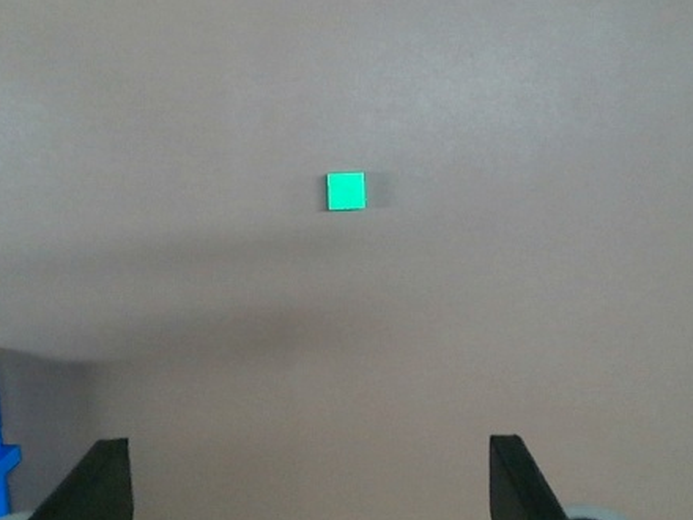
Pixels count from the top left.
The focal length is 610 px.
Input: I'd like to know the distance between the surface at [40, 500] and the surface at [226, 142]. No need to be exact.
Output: approximately 0.45 metres
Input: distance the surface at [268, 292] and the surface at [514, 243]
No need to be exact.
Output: approximately 0.26 metres
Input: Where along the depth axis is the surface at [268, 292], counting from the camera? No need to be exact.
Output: approximately 0.64 metres
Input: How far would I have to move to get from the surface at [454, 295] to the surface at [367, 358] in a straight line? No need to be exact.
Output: approximately 0.11 metres
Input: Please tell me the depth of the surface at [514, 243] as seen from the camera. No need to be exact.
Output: approximately 0.62 metres
